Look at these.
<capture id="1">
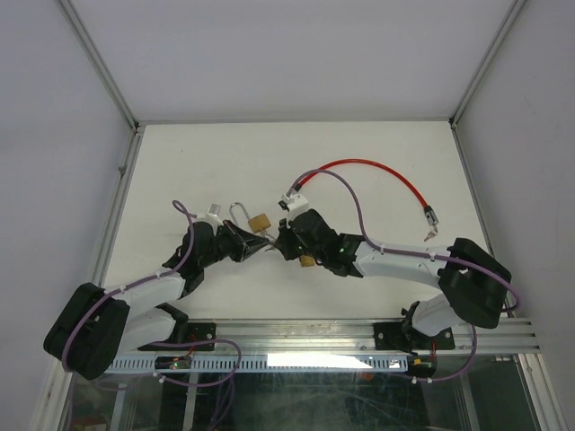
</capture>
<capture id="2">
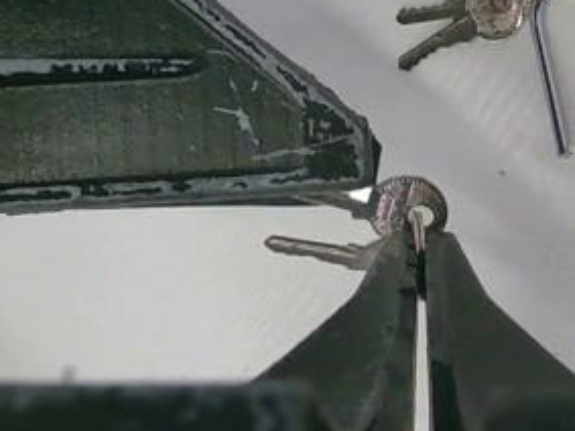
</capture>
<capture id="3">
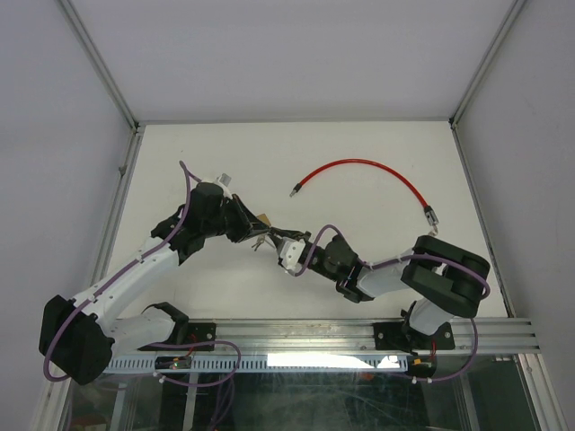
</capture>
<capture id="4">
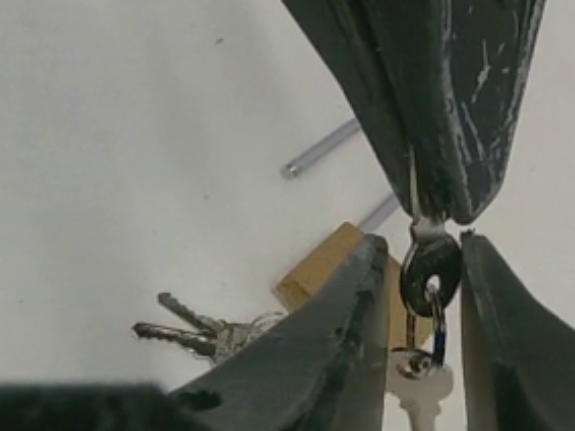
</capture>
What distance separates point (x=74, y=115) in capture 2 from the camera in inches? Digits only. 5.7
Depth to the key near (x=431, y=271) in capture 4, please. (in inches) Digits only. 5.3
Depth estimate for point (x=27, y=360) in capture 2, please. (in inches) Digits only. 12.5
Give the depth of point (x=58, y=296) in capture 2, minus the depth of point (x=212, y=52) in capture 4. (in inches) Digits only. -2.2
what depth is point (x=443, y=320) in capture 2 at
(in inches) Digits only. 3.9
